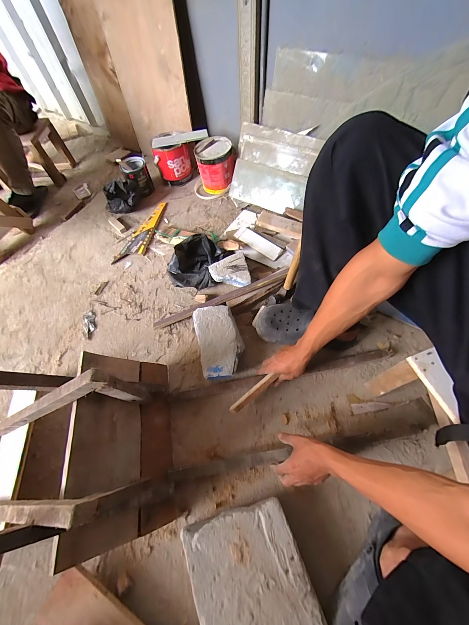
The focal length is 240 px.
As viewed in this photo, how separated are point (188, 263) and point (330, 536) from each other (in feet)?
2.675

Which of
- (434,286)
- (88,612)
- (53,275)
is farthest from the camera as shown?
(53,275)

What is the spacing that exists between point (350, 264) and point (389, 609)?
493 millimetres

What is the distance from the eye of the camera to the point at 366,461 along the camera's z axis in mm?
375

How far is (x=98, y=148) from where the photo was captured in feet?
4.553

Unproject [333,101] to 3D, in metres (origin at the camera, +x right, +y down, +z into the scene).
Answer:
(0.321, -0.687, 0.776)

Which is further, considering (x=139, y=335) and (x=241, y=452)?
(x=139, y=335)

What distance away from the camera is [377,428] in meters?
0.579

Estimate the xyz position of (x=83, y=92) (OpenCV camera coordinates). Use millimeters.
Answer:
(-793, -1160, 1258)

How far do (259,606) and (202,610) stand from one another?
0.097 meters

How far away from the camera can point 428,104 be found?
25.68 inches

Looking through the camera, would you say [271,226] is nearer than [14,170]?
Yes

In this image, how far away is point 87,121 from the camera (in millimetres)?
1456

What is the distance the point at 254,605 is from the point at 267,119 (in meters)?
1.309

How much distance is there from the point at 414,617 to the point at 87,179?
1723 mm

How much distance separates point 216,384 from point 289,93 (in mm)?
998

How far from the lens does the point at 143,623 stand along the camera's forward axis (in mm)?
441

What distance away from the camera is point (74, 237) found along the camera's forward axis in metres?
0.981

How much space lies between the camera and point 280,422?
1.979ft

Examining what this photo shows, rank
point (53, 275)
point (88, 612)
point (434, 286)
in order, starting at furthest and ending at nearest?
1. point (53, 275)
2. point (88, 612)
3. point (434, 286)

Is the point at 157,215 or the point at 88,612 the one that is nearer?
the point at 88,612

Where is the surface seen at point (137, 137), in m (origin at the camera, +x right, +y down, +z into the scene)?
(-0.495, -0.892, 1.221)

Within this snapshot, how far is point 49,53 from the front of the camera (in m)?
1.143
